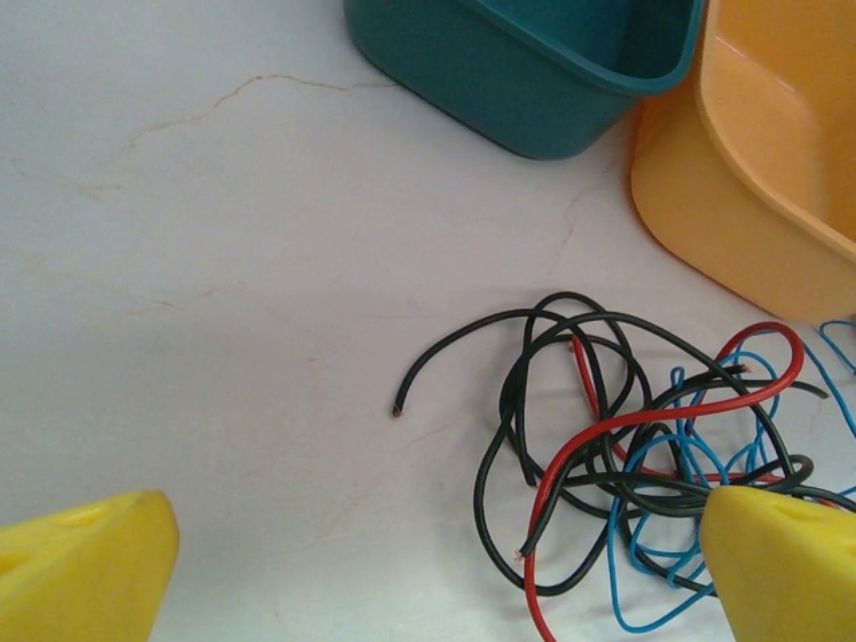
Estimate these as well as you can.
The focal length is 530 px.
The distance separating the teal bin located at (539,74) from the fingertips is 181 millimetres.
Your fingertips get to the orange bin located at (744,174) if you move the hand 126 millimetres to the right, 34 millimetres up and 148 millimetres forward.
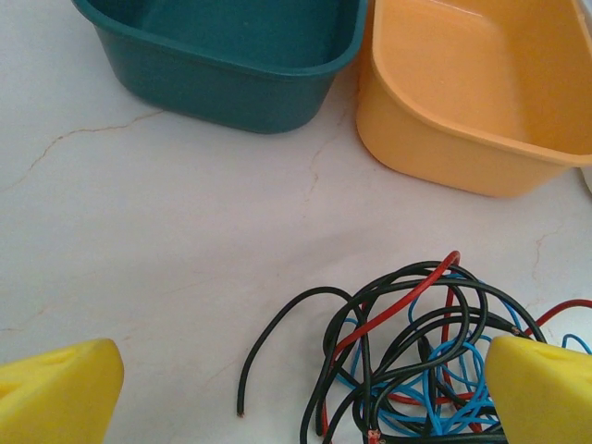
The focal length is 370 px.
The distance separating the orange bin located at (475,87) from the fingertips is 305 millimetres.
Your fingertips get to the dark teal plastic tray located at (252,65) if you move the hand 25 millimetres to the left, 64 millimetres up and 129 millimetres forward.
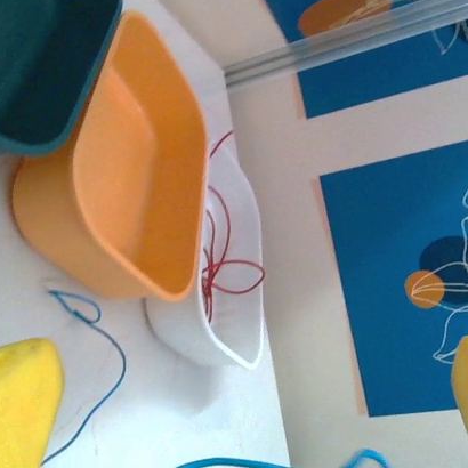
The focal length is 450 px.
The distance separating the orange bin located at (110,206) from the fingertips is 329 millimetres.
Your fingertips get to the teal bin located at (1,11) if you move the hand 185 millimetres to the left, 51 millimetres up and 280 millimetres forward.
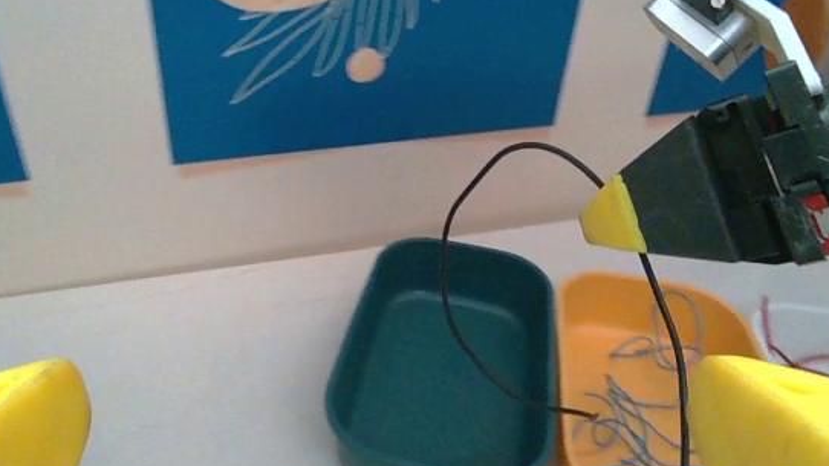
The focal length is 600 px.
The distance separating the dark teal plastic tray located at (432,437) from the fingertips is 426 millimetres.
